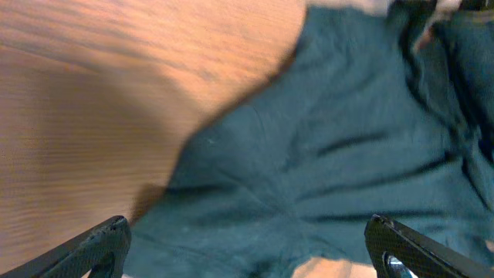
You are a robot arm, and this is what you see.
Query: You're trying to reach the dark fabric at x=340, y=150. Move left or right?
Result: The answer is right.
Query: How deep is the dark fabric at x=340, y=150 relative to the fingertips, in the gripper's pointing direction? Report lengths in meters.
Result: 0.201 meters in the pointing direction.
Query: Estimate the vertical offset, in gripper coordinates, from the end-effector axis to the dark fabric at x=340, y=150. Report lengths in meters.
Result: Move 0.075 meters down.
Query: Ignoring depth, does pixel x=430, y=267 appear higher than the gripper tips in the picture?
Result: No.
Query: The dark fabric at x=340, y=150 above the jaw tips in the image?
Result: Yes.
